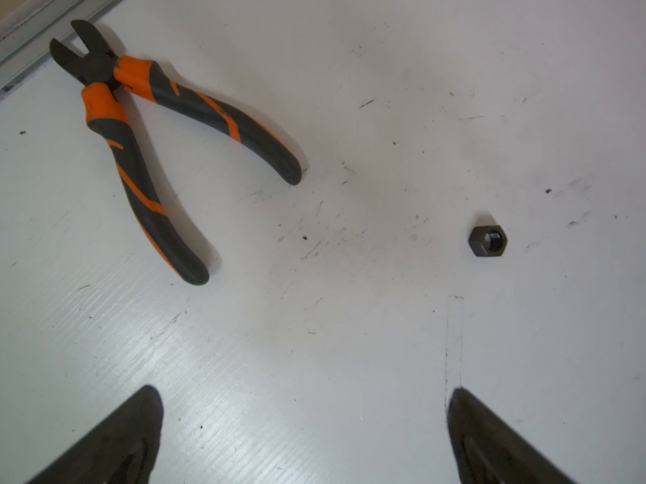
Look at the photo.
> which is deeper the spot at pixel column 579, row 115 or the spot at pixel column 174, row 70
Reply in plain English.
I think the spot at pixel column 579, row 115.
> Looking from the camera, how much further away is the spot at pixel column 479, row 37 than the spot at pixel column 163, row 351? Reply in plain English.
About 5.1 cm.
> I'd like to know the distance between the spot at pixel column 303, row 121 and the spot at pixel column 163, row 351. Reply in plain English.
Somewhere around 16.4 cm.
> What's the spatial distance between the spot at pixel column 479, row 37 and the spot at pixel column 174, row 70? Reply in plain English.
Estimated: 22.0 cm.
